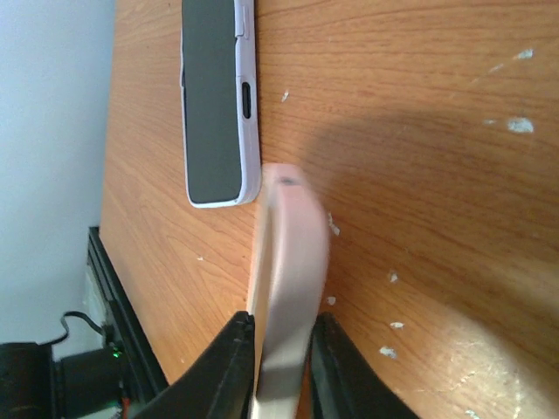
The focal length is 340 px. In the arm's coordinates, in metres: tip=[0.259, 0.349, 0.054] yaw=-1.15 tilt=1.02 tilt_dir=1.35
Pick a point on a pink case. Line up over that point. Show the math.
Pink case: at (288, 262)
Going straight down, the gripper lands at: (383, 301)
Gap right in the picture ≈ 0.014 m, ignoring height (the point only appears left of the landing spot because of the viewpoint)
Gap up in the picture ≈ 0.019 m
Picture right, in the arm's axes = (cos(yaw), sin(yaw)) = (cos(-1.15), sin(-1.15)) = (0.408, -0.913)
Picture up, in the arm's axes = (-sin(yaw), cos(yaw)) = (0.913, 0.408)
Move = gap right × picture right + gap up × picture up = 0.014 × (0.408, -0.913) + 0.019 × (0.913, 0.408) = (0.023, -0.005) m
Target = tip + move = (0.259, 0.349) + (0.023, -0.005) = (0.282, 0.344) m
Length of the move = √(0.023² + (-0.005)²) = 0.024 m
Lined up before the move (within 0.02 m)? 0.024 ≥ 0.02, so no
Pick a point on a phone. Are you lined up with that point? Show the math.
Phone: at (211, 97)
Going straight down, the gripper lands at: (383, 301)
Gap right in the picture ≈ -0.104 m
Gap up in the picture ≈ 0.103 m
Picture right, in the arm's axes = (cos(yaw), sin(yaw)) = (cos(-1.15), sin(-1.15)) = (0.408, -0.913)
Picture up, in the arm's axes = (-sin(yaw), cos(yaw)) = (0.913, 0.408)
Move = gap right × picture right + gap up × picture up = -0.104 × (0.408, -0.913) + 0.103 × (0.913, 0.408) = (0.052, 0.137) m
Target = tip + move = (0.259, 0.349) + (0.052, 0.137) = (0.311, 0.486) m
Length of the move = √(0.052² + 0.137²) = 0.147 m
Lined up (within 0.02 m)? 0.147 ≥ 0.02, so no
